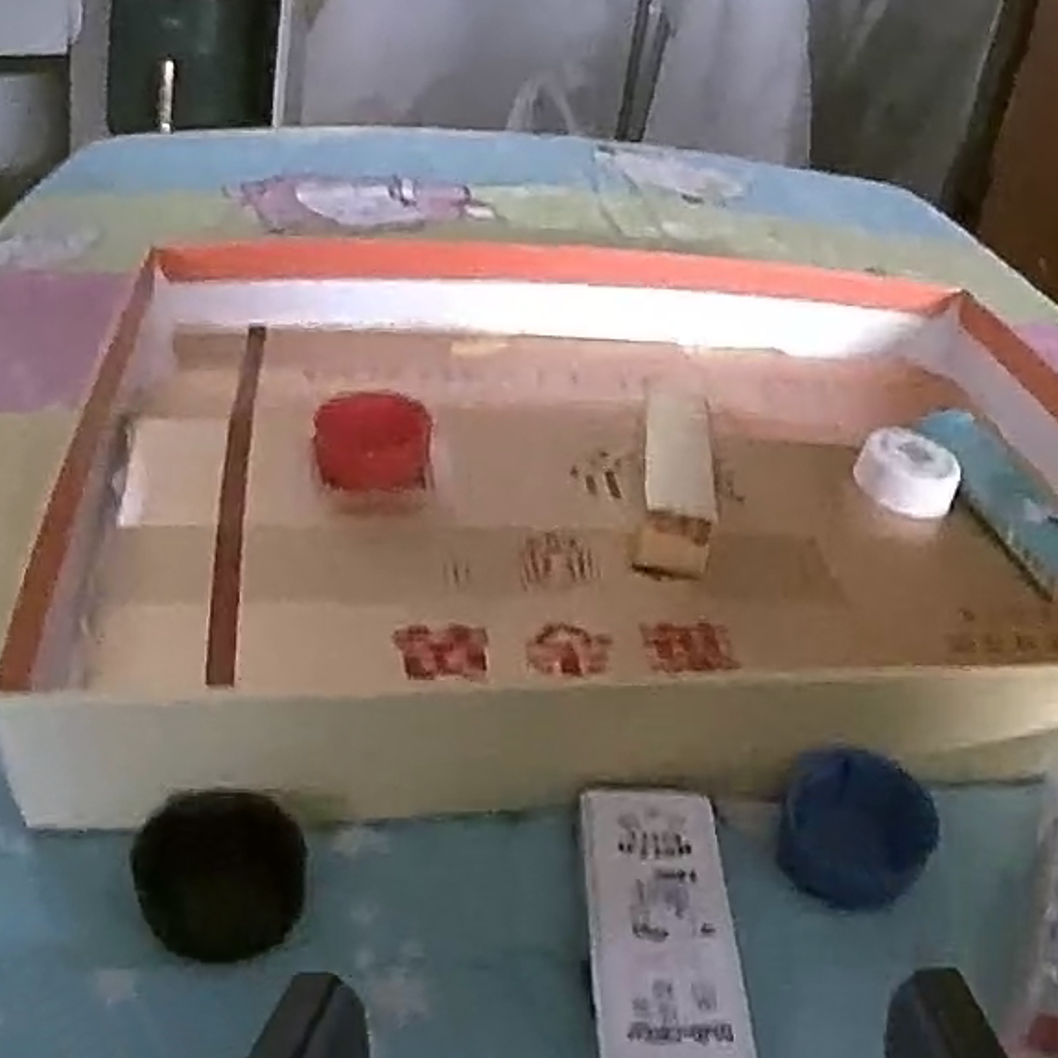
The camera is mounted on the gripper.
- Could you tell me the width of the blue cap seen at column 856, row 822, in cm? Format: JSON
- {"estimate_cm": 3.0}
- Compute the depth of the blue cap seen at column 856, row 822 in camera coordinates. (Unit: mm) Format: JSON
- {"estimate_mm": 213}
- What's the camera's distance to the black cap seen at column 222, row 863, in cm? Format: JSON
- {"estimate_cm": 18.0}
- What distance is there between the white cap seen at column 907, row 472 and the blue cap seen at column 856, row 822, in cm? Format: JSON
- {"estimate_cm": 13.4}
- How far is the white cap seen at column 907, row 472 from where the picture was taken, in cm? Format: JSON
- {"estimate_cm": 30.9}
